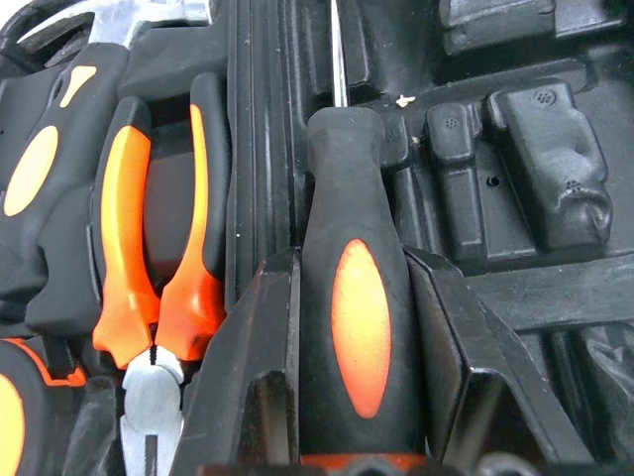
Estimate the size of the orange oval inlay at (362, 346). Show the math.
Actual size ≈ 3.3 cm
Edge pixels: (352, 239), (370, 418)
Apparent size = √((370 - 352)² + (418 - 239)²) = 180 px
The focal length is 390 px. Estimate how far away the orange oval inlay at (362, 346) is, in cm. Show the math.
Depth = focal length × actual size / apparent size = 390 × 3.3 / 180 = 7.2 cm
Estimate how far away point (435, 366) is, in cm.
6.7
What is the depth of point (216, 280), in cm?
10.9
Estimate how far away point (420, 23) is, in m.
0.127
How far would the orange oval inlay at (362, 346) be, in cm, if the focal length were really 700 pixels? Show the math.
Depth = focal length × actual size / apparent size = 700 × 3.3 / 180 = 12.8 cm
